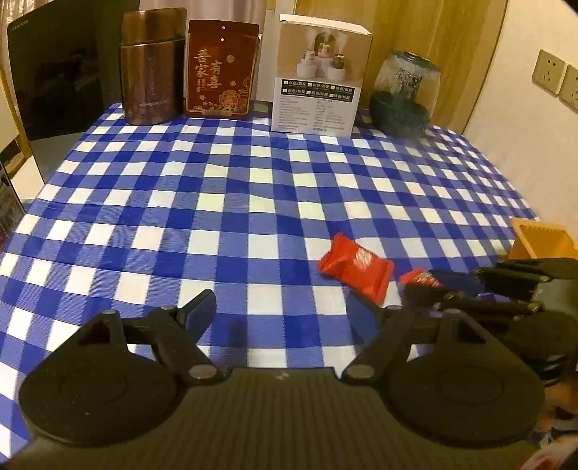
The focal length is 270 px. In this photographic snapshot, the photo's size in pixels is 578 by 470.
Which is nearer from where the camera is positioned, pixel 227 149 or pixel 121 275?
pixel 121 275

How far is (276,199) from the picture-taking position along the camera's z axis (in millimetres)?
298

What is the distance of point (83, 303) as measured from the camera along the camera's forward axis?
0.567ft

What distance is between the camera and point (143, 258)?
0.217m

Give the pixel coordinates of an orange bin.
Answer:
(542, 240)

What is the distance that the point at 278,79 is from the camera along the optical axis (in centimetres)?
35.3

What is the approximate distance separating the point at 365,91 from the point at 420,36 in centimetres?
18.9

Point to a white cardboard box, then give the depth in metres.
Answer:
(320, 75), 0.346 metres

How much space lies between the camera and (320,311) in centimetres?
20.9

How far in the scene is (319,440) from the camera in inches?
1.55

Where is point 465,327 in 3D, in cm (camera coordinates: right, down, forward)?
(6.4, 3.5, 7.3)

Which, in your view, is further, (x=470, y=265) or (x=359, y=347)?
(x=470, y=265)

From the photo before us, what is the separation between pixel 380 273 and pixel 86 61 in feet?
2.465

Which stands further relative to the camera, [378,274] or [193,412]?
[378,274]

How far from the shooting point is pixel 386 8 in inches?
14.29

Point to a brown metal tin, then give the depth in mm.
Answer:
(150,72), 326 mm

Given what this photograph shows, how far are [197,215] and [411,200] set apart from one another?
267 millimetres

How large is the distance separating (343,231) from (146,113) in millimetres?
349

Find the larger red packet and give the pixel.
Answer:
[356, 266]

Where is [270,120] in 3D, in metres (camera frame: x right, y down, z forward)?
(-0.018, -0.181, 0.432)

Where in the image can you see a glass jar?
(404, 96)

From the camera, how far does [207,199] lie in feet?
0.923
